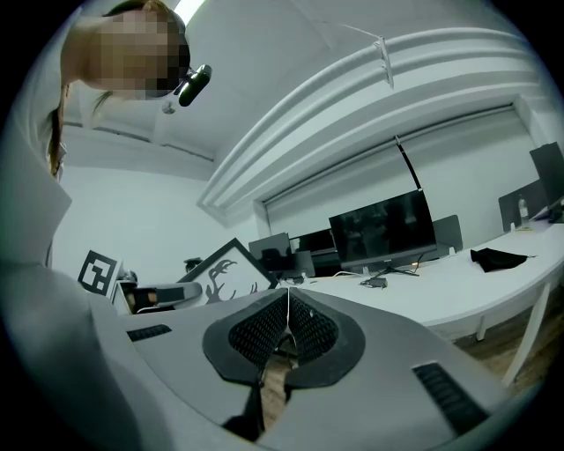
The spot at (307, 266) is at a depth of 114 cm.
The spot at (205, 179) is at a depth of 212 cm.
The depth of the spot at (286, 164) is 138 cm.
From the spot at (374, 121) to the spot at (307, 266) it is 138 cm.
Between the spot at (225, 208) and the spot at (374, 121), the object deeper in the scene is the spot at (225, 208).
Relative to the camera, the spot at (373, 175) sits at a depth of 104 cm.
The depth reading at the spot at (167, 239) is 140 cm.
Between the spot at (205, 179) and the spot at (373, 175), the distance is 253 cm.
